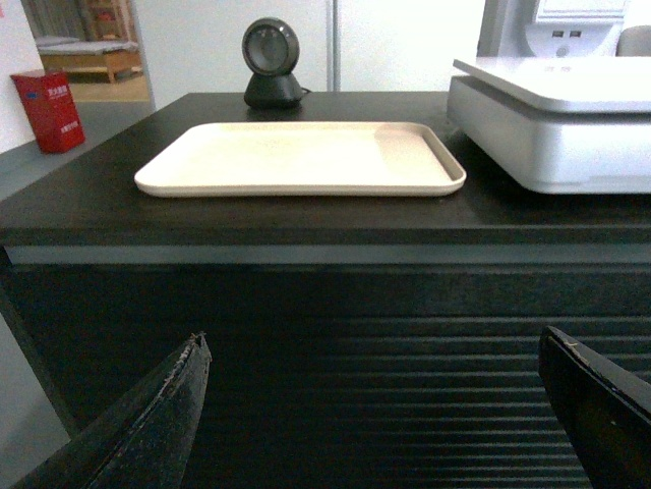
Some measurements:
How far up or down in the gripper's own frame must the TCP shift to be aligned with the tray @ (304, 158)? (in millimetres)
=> down 72
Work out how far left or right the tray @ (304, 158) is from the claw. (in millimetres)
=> left 39
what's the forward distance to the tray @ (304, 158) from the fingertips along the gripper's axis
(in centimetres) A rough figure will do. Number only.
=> 37
